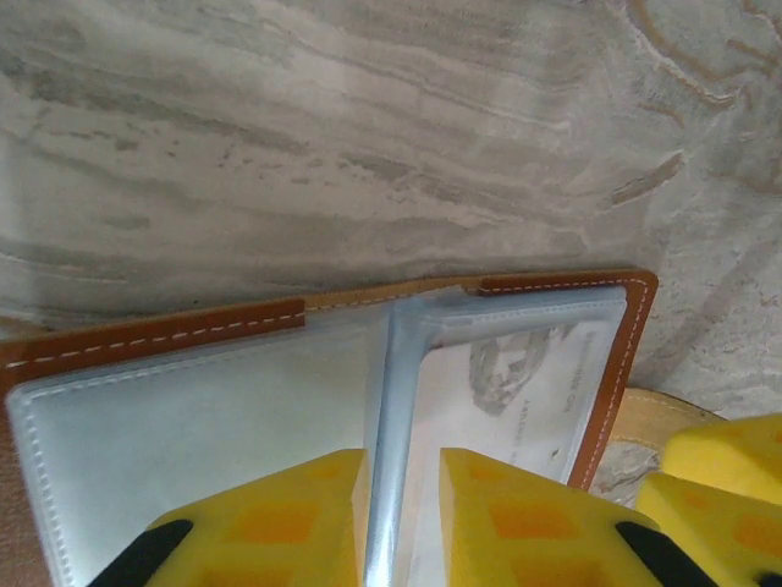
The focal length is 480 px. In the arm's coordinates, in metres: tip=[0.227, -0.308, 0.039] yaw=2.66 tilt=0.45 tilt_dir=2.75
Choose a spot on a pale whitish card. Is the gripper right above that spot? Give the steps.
Pale whitish card: at (506, 398)
Going straight down, the gripper lands at: (366, 417)
Gap right in the image ~ 0.035 m
Gap up in the image ~ -0.002 m
Image right, in the arm's axes = (cos(yaw), sin(yaw)) = (cos(2.66), sin(2.66)) = (-0.886, 0.463)
Image up, in the arm's axes = (-sin(yaw), cos(yaw)) = (-0.463, -0.886)
Move = gap right * image right + gap up * image up = 0.035 * (-0.886, 0.463) + (-0.002) * (-0.463, -0.886) = (-0.030, 0.018) m
Target = tip + move = (0.227, -0.308) + (-0.030, 0.018) = (0.197, -0.290) m
Distance to move = sqrt((-0.030)**2 + 0.018**2) = 0.035 m
Lined up (within 0.02 m)? 0.035 >= 0.02, so no
